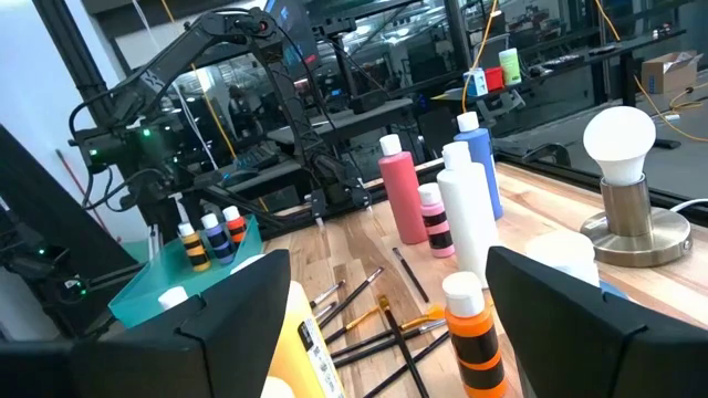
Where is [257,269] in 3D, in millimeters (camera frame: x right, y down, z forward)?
(-26, 17, 88)

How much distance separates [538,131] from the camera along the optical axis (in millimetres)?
3579

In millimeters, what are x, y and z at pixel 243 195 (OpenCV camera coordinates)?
(-372, -15, 1124)

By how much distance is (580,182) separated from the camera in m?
0.564

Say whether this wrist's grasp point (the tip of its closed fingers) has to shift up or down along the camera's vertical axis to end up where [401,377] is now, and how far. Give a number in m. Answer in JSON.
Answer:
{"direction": "down", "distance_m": 0.140}

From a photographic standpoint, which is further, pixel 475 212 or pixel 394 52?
pixel 394 52

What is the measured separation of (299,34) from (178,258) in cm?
78.7

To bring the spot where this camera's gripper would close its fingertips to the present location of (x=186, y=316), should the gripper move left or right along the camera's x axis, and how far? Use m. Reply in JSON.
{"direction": "left", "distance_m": 0.042}

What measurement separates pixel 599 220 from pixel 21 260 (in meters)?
0.990

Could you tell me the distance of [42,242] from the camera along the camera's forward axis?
0.733 m

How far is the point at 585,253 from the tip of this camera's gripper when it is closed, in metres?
0.099

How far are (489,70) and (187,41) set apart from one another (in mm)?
2091

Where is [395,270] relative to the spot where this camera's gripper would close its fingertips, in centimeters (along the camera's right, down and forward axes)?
(3.5, 7.9, 38.6)

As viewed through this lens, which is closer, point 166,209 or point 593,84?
point 166,209

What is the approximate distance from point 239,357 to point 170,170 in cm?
66.8

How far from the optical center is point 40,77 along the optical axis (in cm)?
274.7

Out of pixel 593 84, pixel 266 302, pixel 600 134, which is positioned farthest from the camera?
pixel 593 84

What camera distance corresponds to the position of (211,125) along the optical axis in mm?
3172

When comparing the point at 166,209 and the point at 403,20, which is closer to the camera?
the point at 166,209

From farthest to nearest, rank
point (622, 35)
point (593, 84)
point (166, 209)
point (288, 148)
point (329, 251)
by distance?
point (593, 84)
point (622, 35)
point (288, 148)
point (166, 209)
point (329, 251)

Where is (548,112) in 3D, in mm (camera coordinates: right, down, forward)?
(1864, -880, 3570)

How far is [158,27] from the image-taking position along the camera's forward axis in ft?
10.526

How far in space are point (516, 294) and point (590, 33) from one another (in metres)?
4.048

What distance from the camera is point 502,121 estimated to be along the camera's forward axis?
355.0 centimetres

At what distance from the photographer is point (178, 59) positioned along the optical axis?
0.625 meters

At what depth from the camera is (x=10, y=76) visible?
2.602 meters

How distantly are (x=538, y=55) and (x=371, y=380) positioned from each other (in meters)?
3.677
